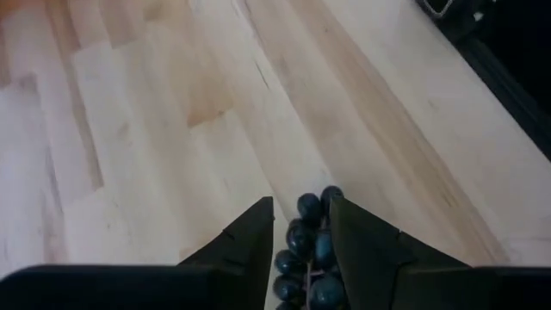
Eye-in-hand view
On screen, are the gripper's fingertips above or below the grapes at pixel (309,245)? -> above
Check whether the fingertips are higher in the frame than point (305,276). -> yes
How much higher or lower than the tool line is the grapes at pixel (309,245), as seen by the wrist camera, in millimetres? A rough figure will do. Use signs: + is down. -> 58
